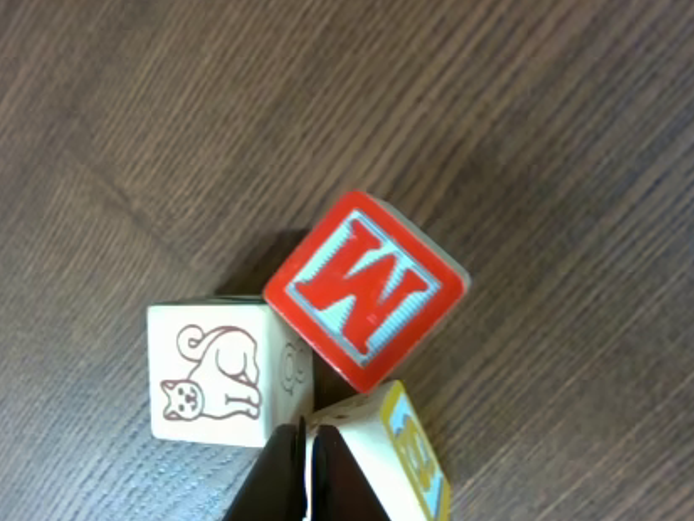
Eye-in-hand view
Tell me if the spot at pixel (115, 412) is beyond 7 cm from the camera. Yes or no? yes
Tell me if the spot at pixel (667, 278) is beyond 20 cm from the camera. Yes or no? no
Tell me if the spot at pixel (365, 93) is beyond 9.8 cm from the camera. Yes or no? yes
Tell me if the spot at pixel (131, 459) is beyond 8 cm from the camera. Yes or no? yes
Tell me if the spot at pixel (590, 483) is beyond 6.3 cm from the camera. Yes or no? yes
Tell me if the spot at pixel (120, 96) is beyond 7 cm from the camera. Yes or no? yes
